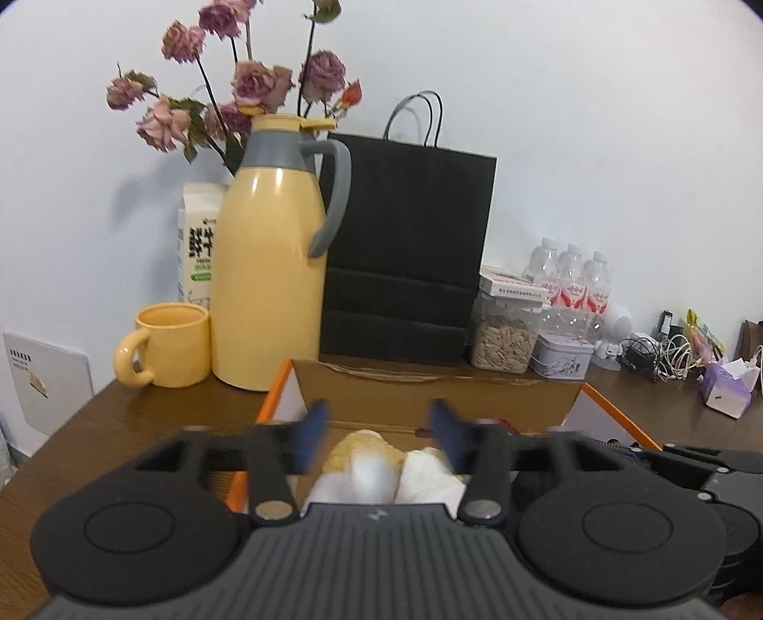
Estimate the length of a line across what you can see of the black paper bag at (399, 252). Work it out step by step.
True span ≈ 32.6 cm
Edge pixels: (386, 360), (413, 144)
Span in pixels = √((413 - 386)² + (360 - 144)²) = 218 px
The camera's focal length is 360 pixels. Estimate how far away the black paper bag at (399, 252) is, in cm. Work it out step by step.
Distance = focal length × true span / span in pixels = 360 × 32.6 / 218 = 53.8 cm
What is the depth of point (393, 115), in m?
0.53
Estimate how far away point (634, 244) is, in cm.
61.9
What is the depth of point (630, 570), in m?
0.04
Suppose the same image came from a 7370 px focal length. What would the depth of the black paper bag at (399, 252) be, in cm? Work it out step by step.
Distance = focal length × true span / span in pixels = 7370 × 32.6 / 218 = 1102.1 cm
